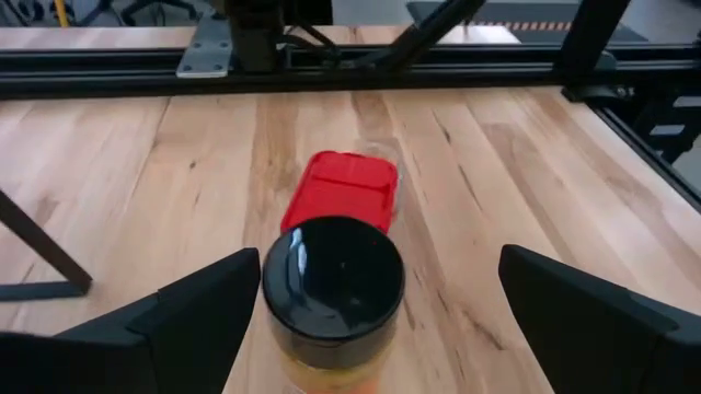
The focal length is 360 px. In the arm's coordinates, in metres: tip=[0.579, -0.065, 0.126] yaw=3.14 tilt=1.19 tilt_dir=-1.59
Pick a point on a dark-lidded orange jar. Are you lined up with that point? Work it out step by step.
Dark-lidded orange jar: pixel (332, 294)
Spot straight below the gripper: (386, 263)
Error right in the image ≈ -0.016 m
Error up in the image ≈ -0.011 m
Image right, in the arm's axes = (cos(yaw), sin(yaw)) = (cos(3.14), sin(3.14)) = (-1.000, 0.002)
Image up, in the arm's axes = (-sin(yaw), cos(yaw)) = (-0.002, -1.000)
Move = error right × image right + error up × image up = -0.016 × (-1.000, 0.002) + (-0.011) × (-0.002, -1.000) = (0.016, 0.011) m
New position = tip + move = (0.579, -0.065) + (0.016, 0.011) = (0.595, -0.054) m
Length of the move = √(0.016² + 0.011²) = 0.019 m
Lined up (within 0.02 m)? 0.019 < 0.02, so yes
